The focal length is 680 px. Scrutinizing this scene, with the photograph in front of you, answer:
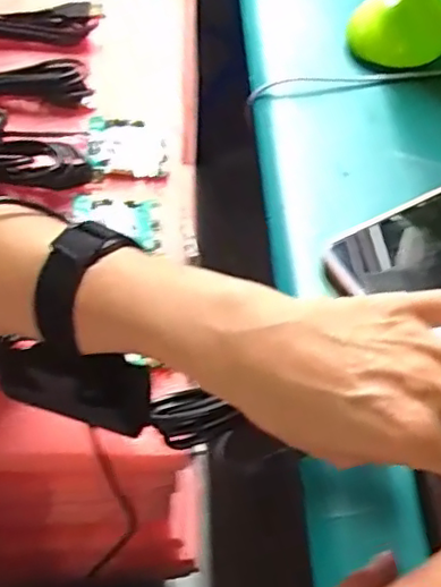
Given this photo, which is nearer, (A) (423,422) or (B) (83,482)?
(A) (423,422)

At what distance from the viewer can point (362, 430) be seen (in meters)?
0.248

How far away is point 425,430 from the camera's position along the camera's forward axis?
0.797ft

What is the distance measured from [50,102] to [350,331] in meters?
0.355

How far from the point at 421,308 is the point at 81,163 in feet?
0.945

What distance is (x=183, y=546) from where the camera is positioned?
49.2 cm

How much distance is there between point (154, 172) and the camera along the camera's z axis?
49.8cm

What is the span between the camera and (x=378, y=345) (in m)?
0.259

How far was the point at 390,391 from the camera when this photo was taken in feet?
0.815

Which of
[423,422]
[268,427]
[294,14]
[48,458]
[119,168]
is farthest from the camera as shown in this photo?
[294,14]

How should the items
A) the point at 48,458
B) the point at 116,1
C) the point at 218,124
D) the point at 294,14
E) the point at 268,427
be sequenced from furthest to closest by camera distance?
the point at 218,124
the point at 294,14
the point at 116,1
the point at 48,458
the point at 268,427

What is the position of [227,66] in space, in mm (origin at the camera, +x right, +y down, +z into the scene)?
(14, -471, 1377)

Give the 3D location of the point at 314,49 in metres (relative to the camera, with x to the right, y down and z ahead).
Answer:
(0.154, -0.400, 1.082)

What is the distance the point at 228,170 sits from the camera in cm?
160.2

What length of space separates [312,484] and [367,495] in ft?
0.101

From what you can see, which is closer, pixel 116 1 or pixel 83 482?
pixel 83 482

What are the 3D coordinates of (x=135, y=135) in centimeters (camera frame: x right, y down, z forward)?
(-6.5, -12.2, 51.6)

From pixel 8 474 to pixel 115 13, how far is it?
381mm

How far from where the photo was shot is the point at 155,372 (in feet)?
1.334

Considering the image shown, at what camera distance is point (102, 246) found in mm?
301

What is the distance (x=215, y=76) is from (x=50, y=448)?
1.169m

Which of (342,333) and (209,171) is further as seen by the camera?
(209,171)

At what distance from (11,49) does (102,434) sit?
34.6 cm
